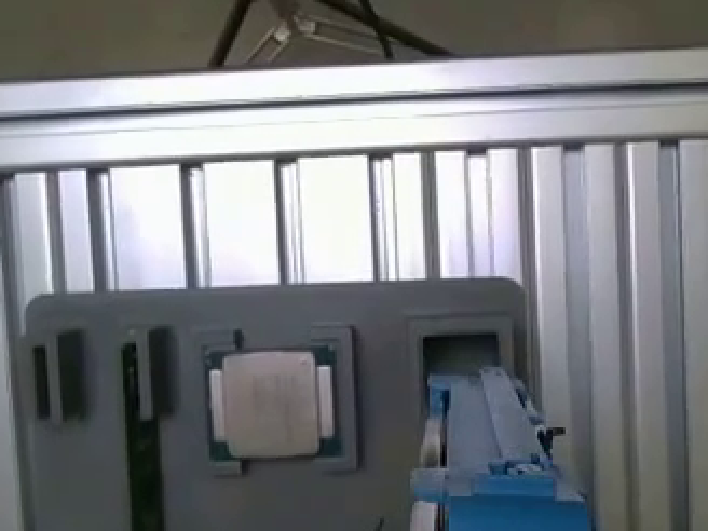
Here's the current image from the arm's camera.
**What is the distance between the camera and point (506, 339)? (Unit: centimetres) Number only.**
31.6

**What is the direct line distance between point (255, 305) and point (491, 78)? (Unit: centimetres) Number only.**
13.3

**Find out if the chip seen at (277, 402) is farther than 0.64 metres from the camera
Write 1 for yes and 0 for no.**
0

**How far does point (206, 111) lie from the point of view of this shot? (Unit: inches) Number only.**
14.2

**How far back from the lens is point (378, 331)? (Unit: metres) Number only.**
0.346

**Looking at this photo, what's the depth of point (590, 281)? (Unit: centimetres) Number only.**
34.8

